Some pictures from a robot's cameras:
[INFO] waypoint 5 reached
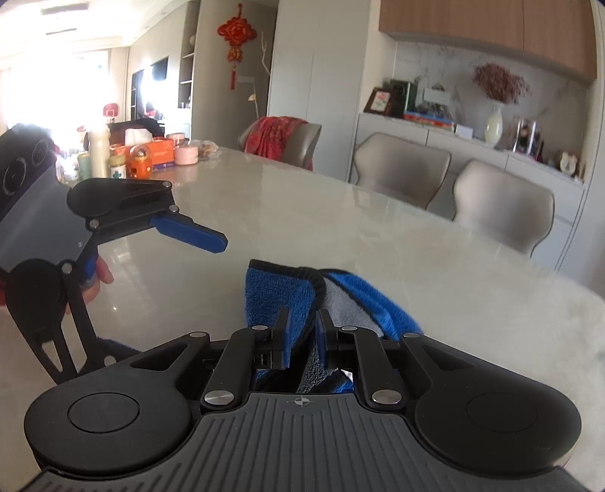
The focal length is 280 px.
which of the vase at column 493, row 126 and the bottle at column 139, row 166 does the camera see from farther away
the vase
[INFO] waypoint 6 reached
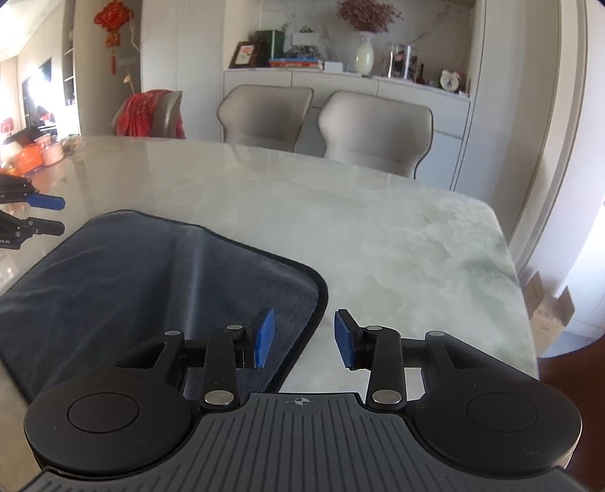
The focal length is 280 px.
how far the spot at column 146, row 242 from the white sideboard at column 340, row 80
roughly 115.0 cm
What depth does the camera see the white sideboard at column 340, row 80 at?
roughly 110.0 cm
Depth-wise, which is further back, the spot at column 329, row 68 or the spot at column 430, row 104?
the spot at column 329, row 68
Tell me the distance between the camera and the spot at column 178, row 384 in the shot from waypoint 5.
roughly 6.4 cm
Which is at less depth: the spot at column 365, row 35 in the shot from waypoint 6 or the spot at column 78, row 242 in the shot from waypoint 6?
the spot at column 78, row 242 in the shot from waypoint 6
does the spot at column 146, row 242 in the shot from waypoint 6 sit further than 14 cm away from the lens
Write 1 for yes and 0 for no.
1
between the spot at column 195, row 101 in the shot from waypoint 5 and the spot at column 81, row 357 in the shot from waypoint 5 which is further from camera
the spot at column 195, row 101 in the shot from waypoint 5
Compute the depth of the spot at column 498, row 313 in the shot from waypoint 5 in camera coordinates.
roughly 31.7 cm
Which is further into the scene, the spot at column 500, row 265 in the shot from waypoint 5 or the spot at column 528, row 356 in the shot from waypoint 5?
the spot at column 500, row 265 in the shot from waypoint 5
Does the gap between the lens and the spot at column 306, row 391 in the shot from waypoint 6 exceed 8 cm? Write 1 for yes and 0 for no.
1
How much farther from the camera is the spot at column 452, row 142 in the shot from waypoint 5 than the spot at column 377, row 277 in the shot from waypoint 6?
84.4 cm
